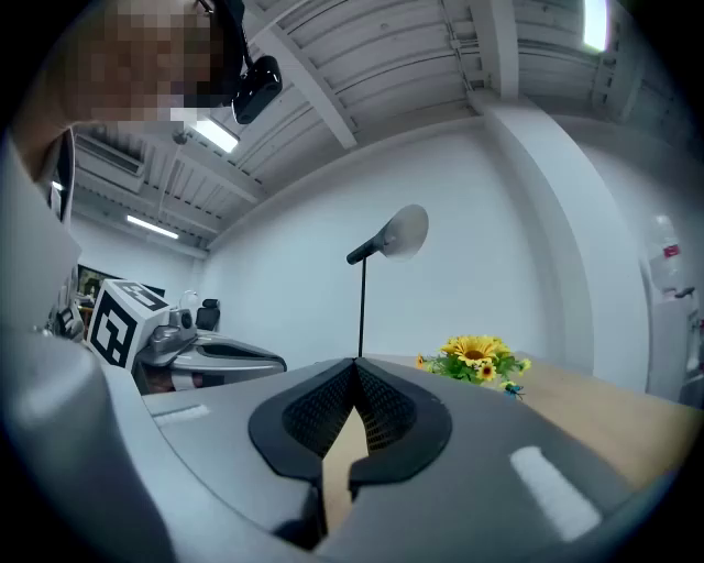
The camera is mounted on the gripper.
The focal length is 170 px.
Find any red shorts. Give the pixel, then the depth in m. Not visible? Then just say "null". null
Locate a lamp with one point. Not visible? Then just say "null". (385, 239)
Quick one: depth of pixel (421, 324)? 1.03 m
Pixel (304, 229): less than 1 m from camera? no
